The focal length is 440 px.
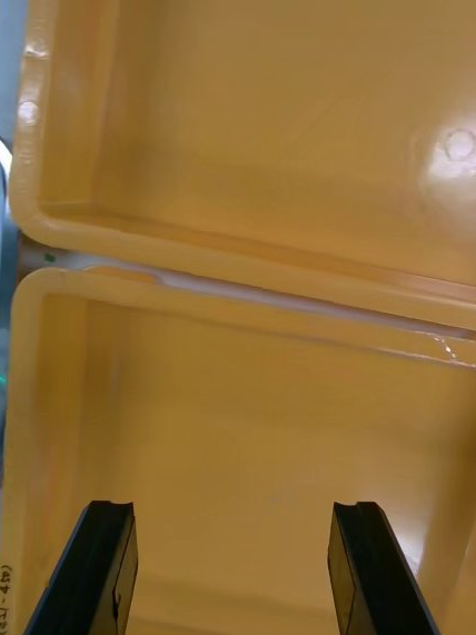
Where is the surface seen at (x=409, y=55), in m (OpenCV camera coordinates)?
(0.105, -0.160, 0.260)

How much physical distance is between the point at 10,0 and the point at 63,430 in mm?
286

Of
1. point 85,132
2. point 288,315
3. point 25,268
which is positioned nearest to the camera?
point 288,315

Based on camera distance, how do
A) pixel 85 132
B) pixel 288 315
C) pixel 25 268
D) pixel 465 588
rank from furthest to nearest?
1. pixel 465 588
2. pixel 25 268
3. pixel 85 132
4. pixel 288 315

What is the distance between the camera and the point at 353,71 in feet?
0.864

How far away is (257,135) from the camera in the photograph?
27.5cm

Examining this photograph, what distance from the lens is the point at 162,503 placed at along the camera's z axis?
337 mm

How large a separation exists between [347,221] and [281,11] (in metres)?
0.134

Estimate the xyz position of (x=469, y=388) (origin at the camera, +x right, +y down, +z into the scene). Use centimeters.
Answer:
(16.0, 4.9, 30.4)

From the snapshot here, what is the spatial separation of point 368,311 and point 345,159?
10.3 centimetres

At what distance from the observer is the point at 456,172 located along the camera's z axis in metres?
0.273

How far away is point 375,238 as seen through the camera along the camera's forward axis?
28.4 centimetres

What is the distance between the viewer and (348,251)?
0.942ft

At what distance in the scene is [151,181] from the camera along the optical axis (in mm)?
285

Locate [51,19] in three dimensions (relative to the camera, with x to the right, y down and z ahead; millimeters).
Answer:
(-93, -149, 211)

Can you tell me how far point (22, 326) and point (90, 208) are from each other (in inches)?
3.49

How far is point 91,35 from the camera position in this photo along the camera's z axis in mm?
252

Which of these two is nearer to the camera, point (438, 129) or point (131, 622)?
point (438, 129)

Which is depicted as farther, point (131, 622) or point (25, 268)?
point (131, 622)

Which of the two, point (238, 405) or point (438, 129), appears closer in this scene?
point (438, 129)

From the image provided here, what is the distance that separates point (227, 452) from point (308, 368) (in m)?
0.086

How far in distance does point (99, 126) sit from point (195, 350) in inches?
6.35

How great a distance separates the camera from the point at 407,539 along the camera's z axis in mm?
332
